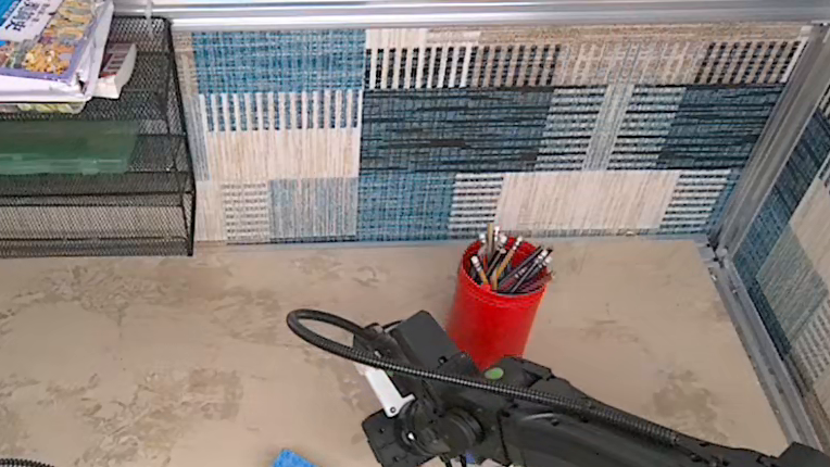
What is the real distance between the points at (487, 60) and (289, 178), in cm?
31.5
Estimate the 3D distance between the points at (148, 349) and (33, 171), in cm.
29.2
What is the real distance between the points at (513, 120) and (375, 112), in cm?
19.1
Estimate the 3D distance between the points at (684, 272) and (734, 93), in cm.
26.0
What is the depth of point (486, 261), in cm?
98.8
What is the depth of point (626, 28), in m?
1.01
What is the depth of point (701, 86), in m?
1.08
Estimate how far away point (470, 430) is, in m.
0.65
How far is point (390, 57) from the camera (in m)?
1.04
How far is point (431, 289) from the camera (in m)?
1.19
